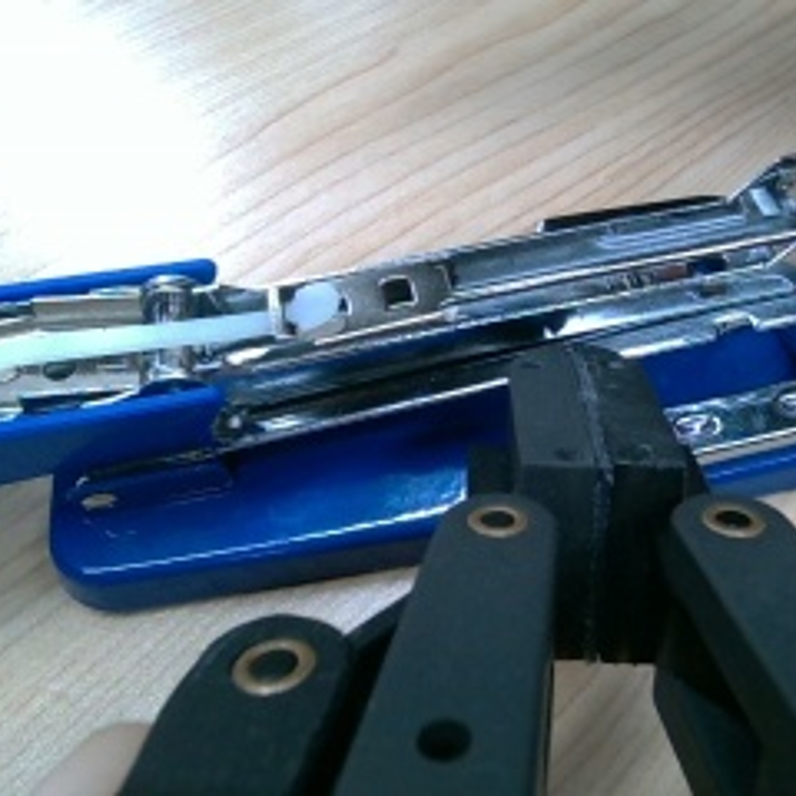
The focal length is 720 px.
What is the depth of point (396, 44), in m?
0.19
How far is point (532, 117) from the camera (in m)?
0.18
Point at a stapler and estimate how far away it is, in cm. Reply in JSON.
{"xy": [200, 399], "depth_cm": 9.1}
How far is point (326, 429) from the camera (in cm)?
10.5
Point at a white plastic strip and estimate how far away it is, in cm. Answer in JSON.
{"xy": [41, 346], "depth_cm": 9.4}
